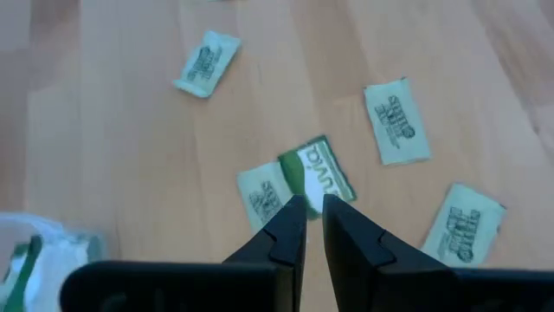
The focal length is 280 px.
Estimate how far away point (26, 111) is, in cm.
23.2
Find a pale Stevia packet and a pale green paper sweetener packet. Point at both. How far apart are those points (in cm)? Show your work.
Pale Stevia packet: at (210, 57), depth ≈ 22.6 cm
Pale green paper sweetener packet: at (402, 144), depth ≈ 19.4 cm
Difference in the image plane ≈ 15.9 cm
Depth difference = 22.6 − 19.4 = 3.2 cm
Straight-line distance = √(difference in the image plane² + depth difference²) = √(15.9² + 3.2²) = 16.2 cm
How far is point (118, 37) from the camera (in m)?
0.24
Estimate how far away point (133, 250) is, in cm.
19.3
